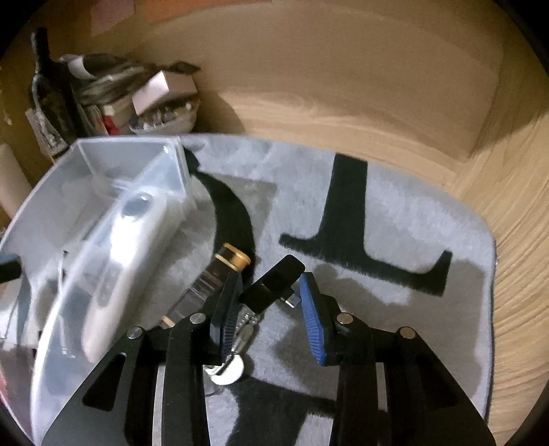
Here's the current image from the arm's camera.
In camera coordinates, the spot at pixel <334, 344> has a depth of 6.5cm.
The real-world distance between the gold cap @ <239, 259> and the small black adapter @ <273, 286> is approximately 4.0cm.
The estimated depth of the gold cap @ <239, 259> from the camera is 14.8cm.
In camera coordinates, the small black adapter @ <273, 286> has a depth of 11.7cm.
